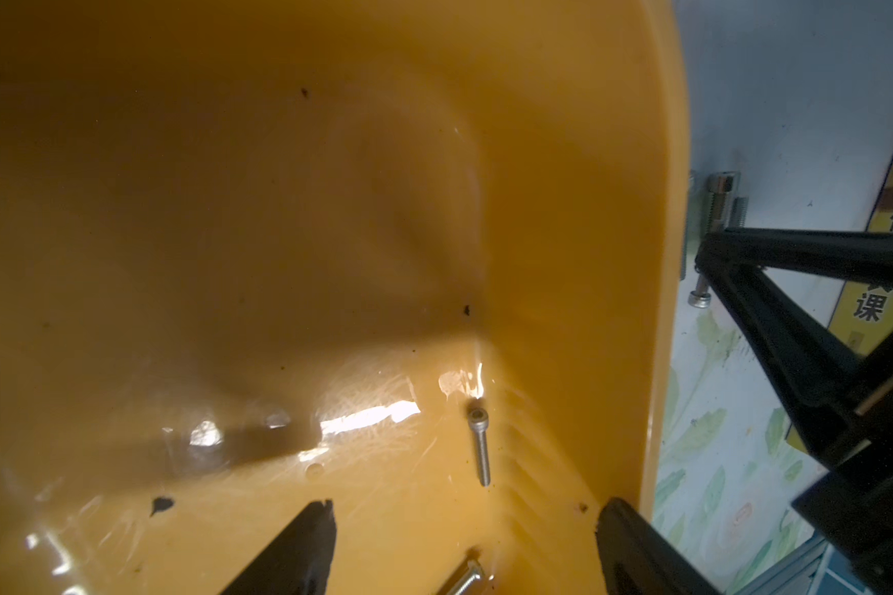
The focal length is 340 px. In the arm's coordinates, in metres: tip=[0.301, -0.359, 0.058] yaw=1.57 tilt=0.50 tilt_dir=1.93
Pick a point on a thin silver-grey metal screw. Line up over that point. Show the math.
Thin silver-grey metal screw: pixel (477, 414)
Spot straight below the gripper: (414, 422)
Error right in the image ≈ 0.027 m
Error up in the image ≈ -0.004 m
Image right, in the arm's axes = (cos(yaw), sin(yaw)) = (cos(1.57), sin(1.57)) = (0.001, 1.000)
Image up, in the arm's axes = (-sin(yaw), cos(yaw)) = (-1.000, 0.001)
Move = error right · image right + error up · image up = 0.027 · (0.001, 1.000) + (-0.004) · (-1.000, 0.001) = (0.004, 0.027) m
New position = tip + move = (0.301, -0.359) + (0.004, 0.027) = (0.305, -0.332) m
Distance to move = √(0.004² + 0.027²) = 0.027 m
Lined up to begin with (within 0.02 m)? 0.027 ≥ 0.02, so no
